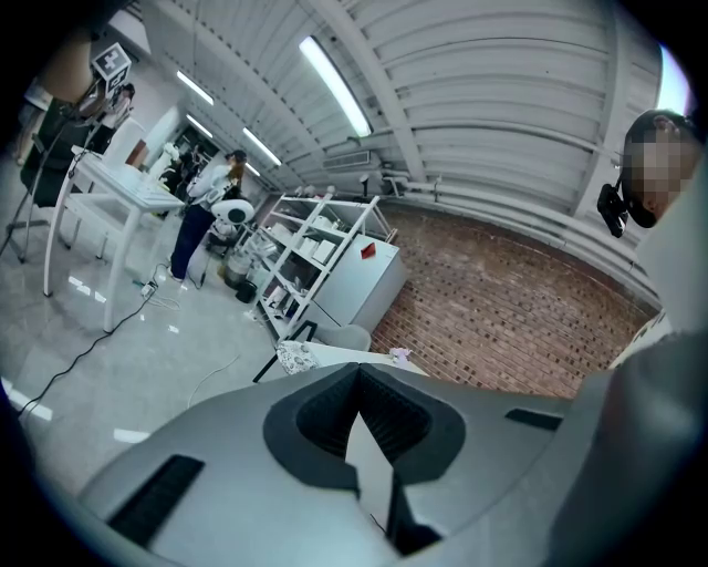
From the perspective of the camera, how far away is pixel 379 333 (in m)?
1.836

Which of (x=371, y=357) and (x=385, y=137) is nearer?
(x=371, y=357)

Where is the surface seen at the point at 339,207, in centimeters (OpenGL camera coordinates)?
(-24.7, 102.4, -218.1)

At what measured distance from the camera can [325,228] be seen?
201.1 centimetres

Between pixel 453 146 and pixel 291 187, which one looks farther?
pixel 291 187

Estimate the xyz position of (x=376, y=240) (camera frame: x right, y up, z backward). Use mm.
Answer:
(188, 394, -1565)

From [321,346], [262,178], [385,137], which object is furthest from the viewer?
[262,178]

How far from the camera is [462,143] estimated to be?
1.320m

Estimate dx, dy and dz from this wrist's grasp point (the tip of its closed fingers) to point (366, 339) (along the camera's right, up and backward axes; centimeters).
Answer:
(6.4, -37.5, -109.4)

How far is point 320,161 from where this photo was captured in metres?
2.978

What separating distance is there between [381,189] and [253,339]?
2.689 metres

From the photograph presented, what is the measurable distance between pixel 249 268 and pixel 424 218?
266.6 cm

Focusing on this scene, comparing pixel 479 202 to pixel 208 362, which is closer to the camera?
pixel 208 362

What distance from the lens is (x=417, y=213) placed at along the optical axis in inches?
88.47

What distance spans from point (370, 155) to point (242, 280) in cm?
260.4

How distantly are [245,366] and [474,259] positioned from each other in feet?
7.956

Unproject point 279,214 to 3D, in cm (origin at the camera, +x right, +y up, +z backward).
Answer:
(-160.0, 139.6, -312.7)

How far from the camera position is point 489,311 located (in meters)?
1.362

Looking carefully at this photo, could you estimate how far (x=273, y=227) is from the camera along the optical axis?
9.531 feet

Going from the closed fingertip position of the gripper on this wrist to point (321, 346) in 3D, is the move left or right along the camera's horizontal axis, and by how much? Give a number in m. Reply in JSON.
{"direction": "left", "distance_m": 0.148}

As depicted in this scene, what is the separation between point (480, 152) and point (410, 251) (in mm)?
1426

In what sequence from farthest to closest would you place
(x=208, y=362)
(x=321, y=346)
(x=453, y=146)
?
(x=453, y=146) > (x=208, y=362) > (x=321, y=346)

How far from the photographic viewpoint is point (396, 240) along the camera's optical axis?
7.329ft

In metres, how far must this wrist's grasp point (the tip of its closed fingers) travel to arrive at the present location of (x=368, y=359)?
0.794

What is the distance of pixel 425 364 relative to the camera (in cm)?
147.6

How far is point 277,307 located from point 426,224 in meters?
2.303

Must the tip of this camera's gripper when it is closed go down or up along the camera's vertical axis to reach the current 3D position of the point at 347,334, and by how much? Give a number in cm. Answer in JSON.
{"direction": "down", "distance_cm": 36.6}
